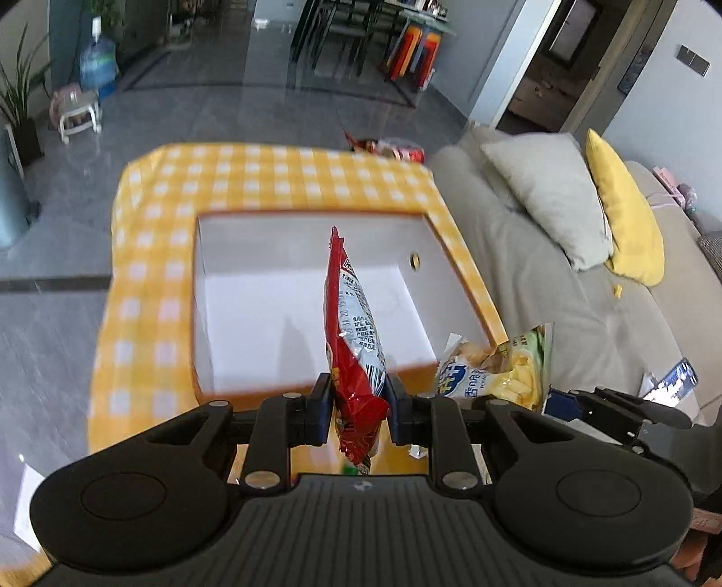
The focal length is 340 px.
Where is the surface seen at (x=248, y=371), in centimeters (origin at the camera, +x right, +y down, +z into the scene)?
(-12.9, 8.0, 36.5)

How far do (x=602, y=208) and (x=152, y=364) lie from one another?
1.030 metres

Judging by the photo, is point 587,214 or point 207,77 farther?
point 207,77

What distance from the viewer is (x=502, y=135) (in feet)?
2.748

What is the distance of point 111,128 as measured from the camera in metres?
1.197

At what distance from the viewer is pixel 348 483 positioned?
6.0cm

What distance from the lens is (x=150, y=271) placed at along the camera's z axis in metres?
0.396

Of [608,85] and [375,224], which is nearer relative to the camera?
[375,224]

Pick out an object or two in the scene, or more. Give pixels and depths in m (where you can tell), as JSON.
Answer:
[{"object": "grey sofa", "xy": [563, 316], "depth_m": 0.606}, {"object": "yellow cushion", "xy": [627, 217], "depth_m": 0.694}, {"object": "phone", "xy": [667, 379]}, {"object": "yellow checked tablecloth", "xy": [149, 280], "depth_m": 0.387}, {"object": "red snack bag", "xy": [354, 325], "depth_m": 0.138}, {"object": "beige cushion", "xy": [545, 190], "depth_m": 0.699}]

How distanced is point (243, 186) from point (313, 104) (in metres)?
1.587

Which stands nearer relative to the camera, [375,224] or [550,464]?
[550,464]

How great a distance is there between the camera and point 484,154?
2.584ft

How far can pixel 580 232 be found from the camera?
2.202 ft

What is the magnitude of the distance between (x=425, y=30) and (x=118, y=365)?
2790 millimetres

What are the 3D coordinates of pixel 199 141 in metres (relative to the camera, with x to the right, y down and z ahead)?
(-0.735, -0.727, 1.277)

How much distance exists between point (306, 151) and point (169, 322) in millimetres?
465

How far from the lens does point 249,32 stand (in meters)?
2.777

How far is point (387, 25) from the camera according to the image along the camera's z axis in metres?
2.459
